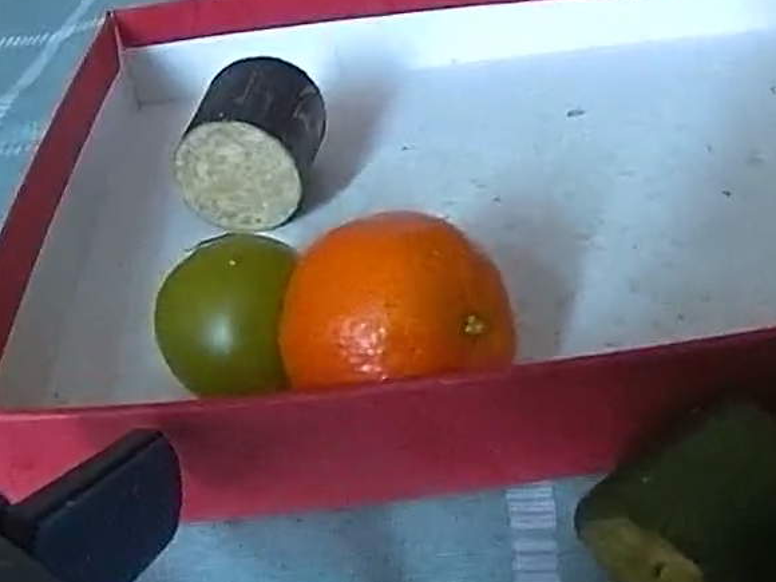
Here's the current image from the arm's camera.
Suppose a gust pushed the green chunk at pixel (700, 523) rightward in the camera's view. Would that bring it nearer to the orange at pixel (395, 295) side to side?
no

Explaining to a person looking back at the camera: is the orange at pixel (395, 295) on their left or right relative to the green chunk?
right

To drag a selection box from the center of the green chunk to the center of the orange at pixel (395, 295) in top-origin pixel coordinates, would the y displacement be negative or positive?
negative

